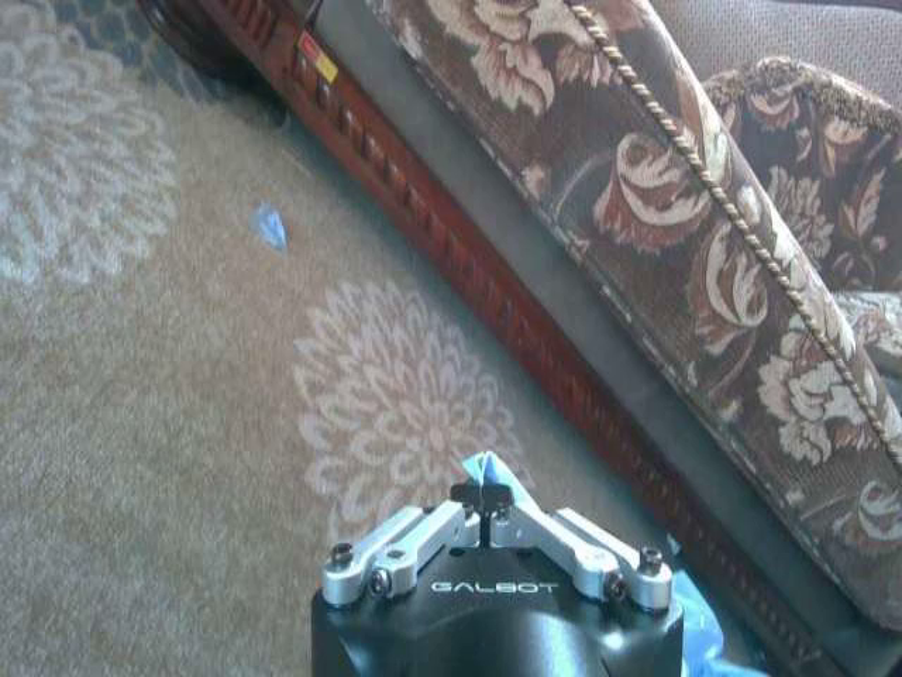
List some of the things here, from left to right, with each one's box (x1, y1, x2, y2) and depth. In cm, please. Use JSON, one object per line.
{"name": "brown floral sofa", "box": [200, 0, 902, 674], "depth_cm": 60.7}
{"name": "blue plastic scrap", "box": [251, 202, 288, 251], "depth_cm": 62.6}
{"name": "brown floral cushion", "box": [369, 0, 902, 628], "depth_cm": 53.8}
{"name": "brown floral cushion", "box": [706, 58, 902, 292], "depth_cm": 113.0}

